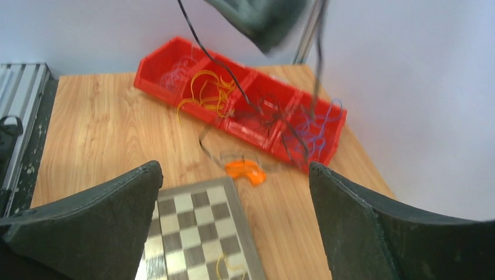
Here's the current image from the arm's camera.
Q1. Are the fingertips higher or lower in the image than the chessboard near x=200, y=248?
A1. The fingertips are higher in the image.

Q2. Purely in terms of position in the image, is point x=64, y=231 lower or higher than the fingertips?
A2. In the image, point x=64, y=231 appears lower than the fingertips.

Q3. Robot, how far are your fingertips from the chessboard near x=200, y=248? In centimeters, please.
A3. Something like 30.7cm.

